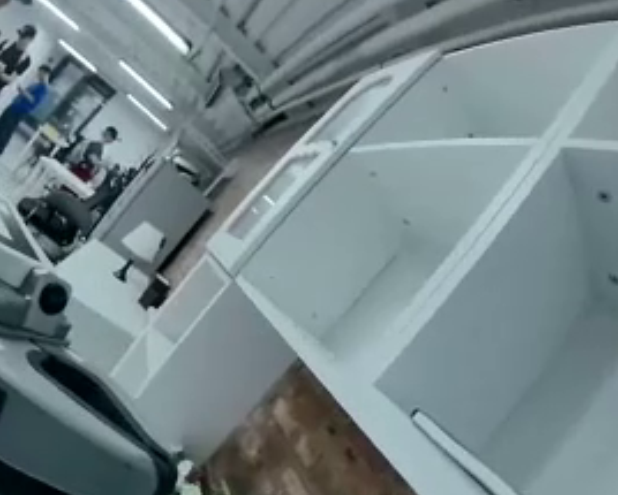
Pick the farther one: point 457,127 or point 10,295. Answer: Point 457,127
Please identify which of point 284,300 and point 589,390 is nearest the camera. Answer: Point 589,390
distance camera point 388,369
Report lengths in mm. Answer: ~260 millimetres
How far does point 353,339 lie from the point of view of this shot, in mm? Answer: ~671 millimetres
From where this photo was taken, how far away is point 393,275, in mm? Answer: ~728 millimetres
